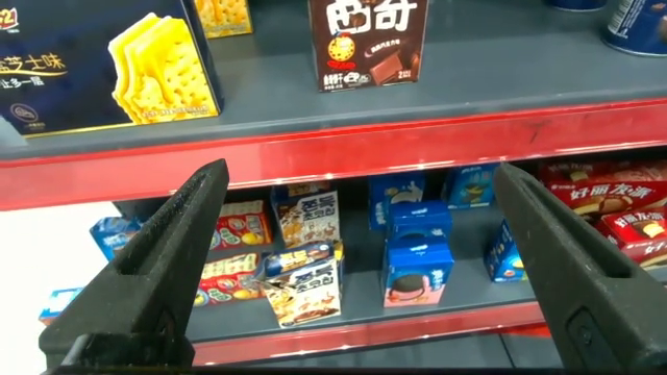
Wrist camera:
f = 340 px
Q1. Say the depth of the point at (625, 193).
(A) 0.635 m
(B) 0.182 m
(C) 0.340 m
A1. (A) 0.635 m

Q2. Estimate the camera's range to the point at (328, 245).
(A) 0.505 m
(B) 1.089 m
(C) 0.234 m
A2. (A) 0.505 m

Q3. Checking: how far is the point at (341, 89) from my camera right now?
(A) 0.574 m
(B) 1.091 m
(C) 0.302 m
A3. (C) 0.302 m

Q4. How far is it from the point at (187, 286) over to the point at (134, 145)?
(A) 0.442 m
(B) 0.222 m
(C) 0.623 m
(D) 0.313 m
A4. (B) 0.222 m

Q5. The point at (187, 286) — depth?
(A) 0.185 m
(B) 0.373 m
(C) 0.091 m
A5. (C) 0.091 m

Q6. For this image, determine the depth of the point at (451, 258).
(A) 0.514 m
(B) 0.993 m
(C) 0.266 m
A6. (A) 0.514 m

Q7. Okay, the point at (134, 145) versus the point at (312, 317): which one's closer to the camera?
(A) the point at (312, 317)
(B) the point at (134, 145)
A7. (B) the point at (134, 145)

